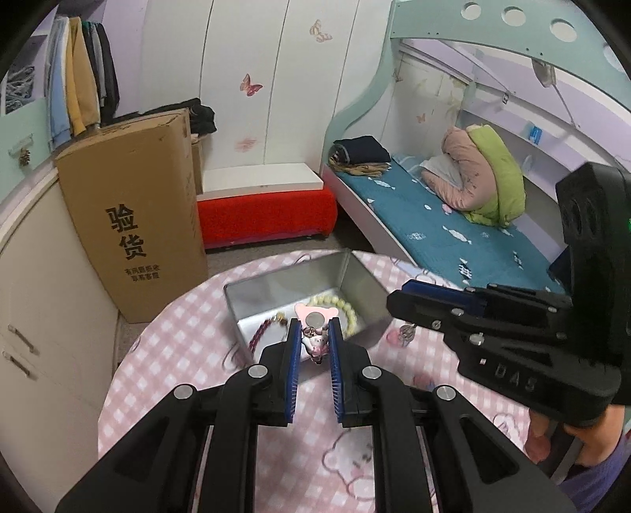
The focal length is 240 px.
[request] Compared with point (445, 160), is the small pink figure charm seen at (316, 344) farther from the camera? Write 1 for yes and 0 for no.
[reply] 0
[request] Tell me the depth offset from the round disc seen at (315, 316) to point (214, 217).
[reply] 39 inches
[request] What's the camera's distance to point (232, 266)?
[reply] 50 inches
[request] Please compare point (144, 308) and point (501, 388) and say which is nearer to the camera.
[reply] point (501, 388)
